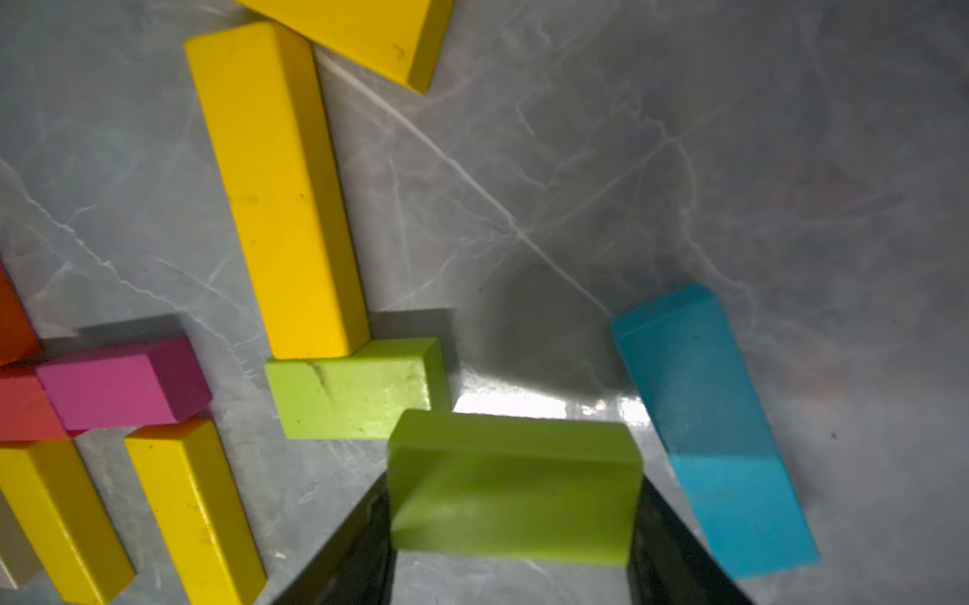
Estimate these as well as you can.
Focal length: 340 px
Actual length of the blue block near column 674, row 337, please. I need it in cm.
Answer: 9.0 centimetres
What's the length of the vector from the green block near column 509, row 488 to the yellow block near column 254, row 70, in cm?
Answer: 12.2 centimetres
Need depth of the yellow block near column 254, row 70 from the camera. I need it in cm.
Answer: 9.4 centimetres
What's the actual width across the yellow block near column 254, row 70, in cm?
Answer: 3.3 centimetres
